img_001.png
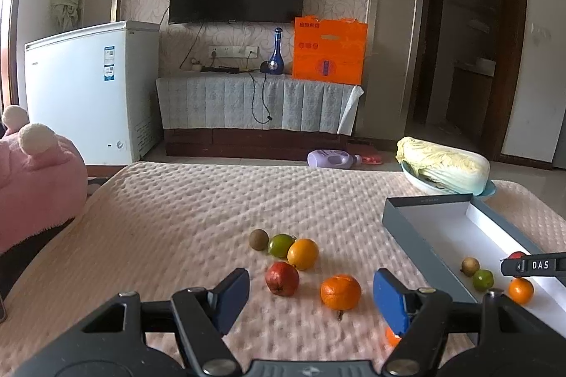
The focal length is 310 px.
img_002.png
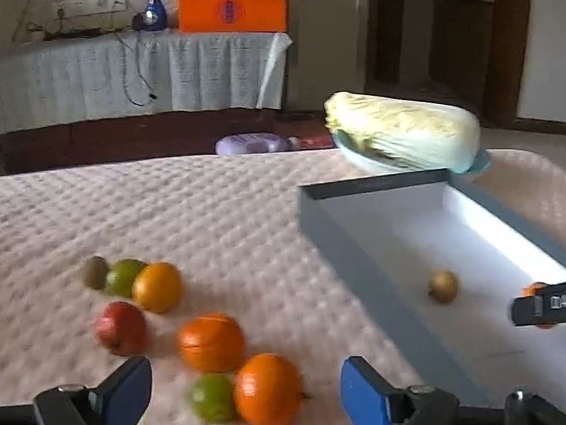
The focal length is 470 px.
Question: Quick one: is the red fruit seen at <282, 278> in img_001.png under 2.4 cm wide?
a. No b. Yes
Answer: a.

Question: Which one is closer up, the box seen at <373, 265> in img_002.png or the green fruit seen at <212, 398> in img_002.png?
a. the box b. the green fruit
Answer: b.

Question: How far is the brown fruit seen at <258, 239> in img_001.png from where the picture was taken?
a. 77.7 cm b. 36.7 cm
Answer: b.

